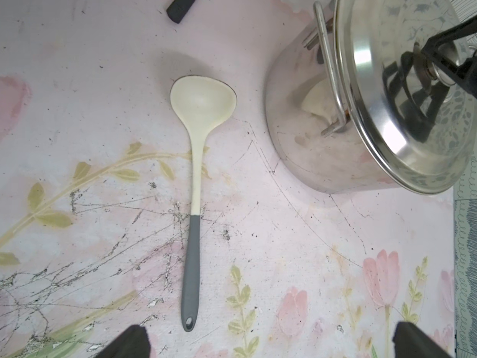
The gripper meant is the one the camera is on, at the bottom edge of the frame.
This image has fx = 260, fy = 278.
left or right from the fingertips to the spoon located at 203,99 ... left
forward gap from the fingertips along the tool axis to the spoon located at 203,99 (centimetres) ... 27.3
